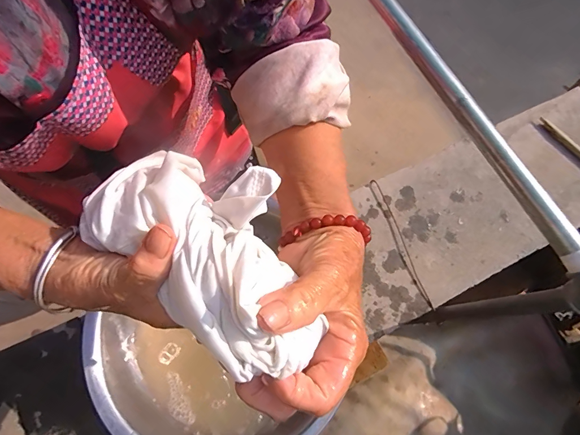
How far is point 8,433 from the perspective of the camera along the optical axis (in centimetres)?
49.8

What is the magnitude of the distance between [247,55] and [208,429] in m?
0.47

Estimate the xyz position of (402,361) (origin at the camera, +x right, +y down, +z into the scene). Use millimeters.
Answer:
(284, 364, 862)

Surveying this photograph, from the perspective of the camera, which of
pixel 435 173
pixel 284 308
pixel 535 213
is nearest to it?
pixel 284 308

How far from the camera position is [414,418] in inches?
31.94

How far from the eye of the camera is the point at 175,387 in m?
0.49

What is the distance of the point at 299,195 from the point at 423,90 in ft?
3.91

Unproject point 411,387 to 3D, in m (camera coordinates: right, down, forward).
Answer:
(0.298, 0.417, 0.837)

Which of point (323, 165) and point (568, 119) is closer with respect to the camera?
point (323, 165)

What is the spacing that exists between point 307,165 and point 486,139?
9.12 inches

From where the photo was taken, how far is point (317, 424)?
42.5 centimetres

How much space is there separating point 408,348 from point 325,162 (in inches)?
30.50

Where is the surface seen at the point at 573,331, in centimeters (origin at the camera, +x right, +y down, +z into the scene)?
(87.9, 35.5, 106.0)

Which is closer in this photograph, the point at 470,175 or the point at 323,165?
the point at 323,165

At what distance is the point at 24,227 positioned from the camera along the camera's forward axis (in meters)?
0.24

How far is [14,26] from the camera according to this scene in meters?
0.16

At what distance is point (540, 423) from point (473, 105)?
869 mm

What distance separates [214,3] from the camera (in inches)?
8.88

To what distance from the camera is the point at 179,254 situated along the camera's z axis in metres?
0.19

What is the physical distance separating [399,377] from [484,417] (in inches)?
8.49

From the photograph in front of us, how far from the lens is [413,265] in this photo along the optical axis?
0.60 meters

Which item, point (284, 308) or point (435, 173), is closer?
point (284, 308)

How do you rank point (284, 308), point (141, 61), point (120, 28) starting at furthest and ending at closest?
point (141, 61)
point (120, 28)
point (284, 308)
